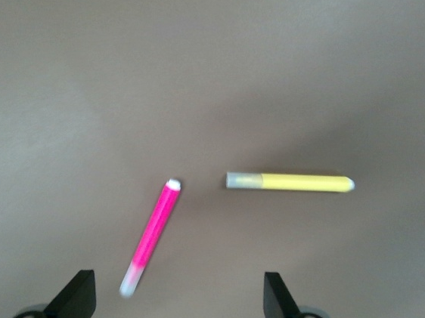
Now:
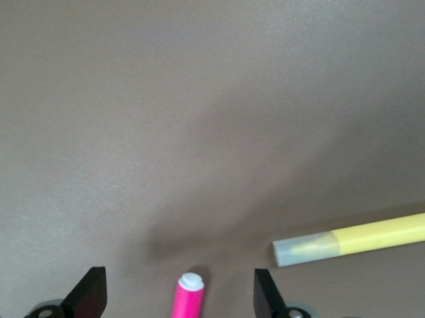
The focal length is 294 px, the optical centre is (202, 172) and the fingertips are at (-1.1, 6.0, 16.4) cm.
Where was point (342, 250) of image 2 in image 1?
[263, 185]
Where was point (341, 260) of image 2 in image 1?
[262, 192]
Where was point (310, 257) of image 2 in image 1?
[245, 185]
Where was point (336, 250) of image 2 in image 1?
[260, 184]
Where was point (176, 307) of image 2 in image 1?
[161, 198]
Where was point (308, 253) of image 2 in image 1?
[244, 183]
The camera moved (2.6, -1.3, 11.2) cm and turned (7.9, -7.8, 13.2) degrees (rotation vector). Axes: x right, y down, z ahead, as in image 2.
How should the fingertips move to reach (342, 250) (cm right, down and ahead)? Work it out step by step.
In image 1: (263, 185)
Lens distortion: small
Corrected for the turn = (263, 185) rotated by (-7.9, 7.8, -13.2) degrees = (313, 207)
Parallax in y = 207 - 250 = -43 px
Pixels from centre = 207 - 172 = 35 px
Depth = (focal length * move down - pixels from centre * move ahead) / parallax = (294 * (-1.3) - 35 * 11.2) / (-43) = (-382.2 - 392) / (-43) = -774.2 / (-43) = 18.0 cm
Right of the camera = (x - centre x) * depth / focal length = (342 - 202) * 18.0 / 294 = 8.6 cm
Down from the camera = (y - centre y) * depth / focal length = (250 - 172) * 18.0 / 294 = 4.8 cm
Offset = (right, down, depth) - fingertips = (8.6, 4.8, 18.0) - (-1.1, 6.0, 16.4) = (9.7, -1.2, 1.6) cm
Would closing now pinch that exact spot? no
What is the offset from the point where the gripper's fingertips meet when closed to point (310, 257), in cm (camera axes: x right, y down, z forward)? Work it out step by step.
In image 1: (245, 185)
Lens distortion: small
Corrected for the turn = (245, 185) rotated by (-7.9, 7.8, -13.2) degrees = (294, 211)
Parallax in y = 211 - 257 = -46 px
Pixels from centre = 211 - 172 = 39 px
Depth = (focal length * move down - pixels from centre * move ahead) / parallax = (294 * (-1.3) - 39 * 11.2) / (-46) = (-382.2 - 436.8) / (-46) = -819 / (-46) = 17.8 cm
Right of the camera = (x - centre x) * depth / focal length = (310 - 202) * 17.8 / 294 = 6.5 cm
Down from the camera = (y - centre y) * depth / focal length = (257 - 172) * 17.8 / 294 = 5.1 cm
Offset = (right, down, depth) - fingertips = (6.5, 5.1, 17.8) - (-1.1, 6.0, 16.4) = (7.6, -0.9, 1.4) cm
Would closing now pinch that exact spot? no
